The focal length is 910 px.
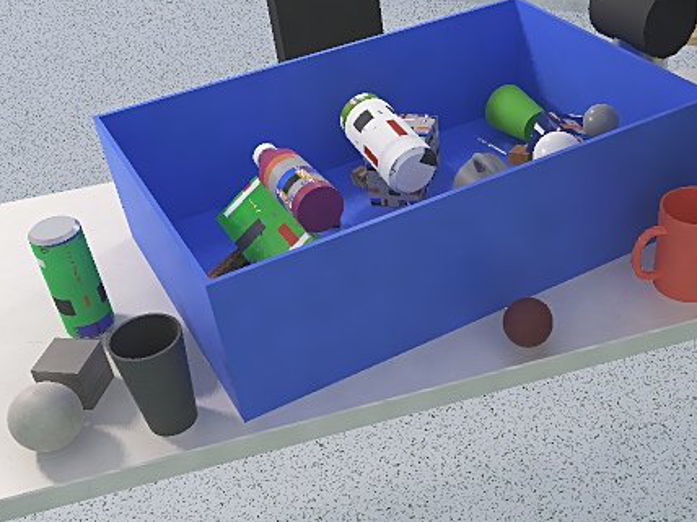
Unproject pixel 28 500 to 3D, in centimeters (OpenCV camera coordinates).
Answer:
(-29.4, 22.2, 88.0)

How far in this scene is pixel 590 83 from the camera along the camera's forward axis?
3.901 feet

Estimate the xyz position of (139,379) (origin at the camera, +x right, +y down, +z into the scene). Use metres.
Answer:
(-0.188, 0.109, 0.856)

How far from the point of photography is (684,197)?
973 mm

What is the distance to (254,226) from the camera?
105.0 centimetres

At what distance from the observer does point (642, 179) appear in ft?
3.274

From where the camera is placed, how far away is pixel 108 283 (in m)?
1.136

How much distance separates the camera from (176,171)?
1.192 metres

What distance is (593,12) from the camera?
123.0 cm

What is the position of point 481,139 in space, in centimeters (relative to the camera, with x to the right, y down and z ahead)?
(19.1, -17.5, 130.1)

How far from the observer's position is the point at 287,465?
1986 mm

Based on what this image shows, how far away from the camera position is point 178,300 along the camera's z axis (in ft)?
3.365

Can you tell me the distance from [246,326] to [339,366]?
0.123 meters
